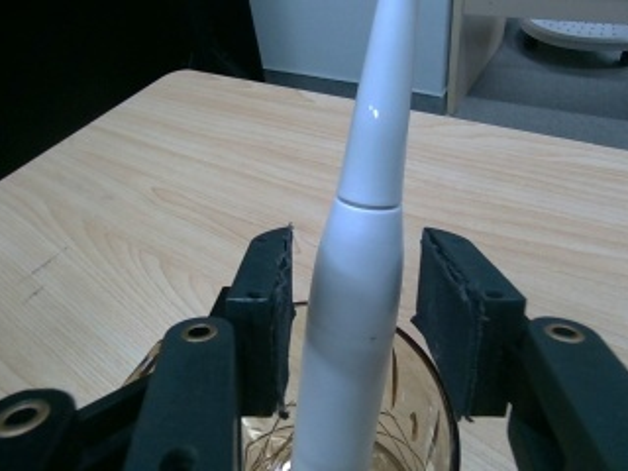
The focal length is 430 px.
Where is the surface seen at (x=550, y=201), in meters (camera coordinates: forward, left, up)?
(0.280, -0.158, 0.023)

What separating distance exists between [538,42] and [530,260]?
1.737m

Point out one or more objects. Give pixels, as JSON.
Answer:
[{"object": "mug", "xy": [415, 432]}]

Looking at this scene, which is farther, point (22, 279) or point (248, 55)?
point (248, 55)

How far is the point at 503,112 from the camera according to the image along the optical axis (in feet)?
4.426

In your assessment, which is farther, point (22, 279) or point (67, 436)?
point (22, 279)

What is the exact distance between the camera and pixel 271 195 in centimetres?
32.8

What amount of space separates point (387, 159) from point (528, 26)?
178.9 centimetres

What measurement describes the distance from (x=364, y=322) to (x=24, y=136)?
1246 millimetres

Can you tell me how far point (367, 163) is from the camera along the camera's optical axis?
0.084 m

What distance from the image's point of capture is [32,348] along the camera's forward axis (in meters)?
0.266

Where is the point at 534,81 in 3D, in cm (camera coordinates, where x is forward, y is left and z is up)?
(144.3, -75.9, 52.9)

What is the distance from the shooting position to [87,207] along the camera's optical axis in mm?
354

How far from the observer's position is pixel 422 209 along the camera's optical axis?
11.57 inches

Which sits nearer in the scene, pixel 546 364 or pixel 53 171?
pixel 546 364

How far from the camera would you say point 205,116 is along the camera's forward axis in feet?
1.404

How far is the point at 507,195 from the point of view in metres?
0.290

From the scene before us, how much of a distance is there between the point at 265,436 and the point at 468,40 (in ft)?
4.578
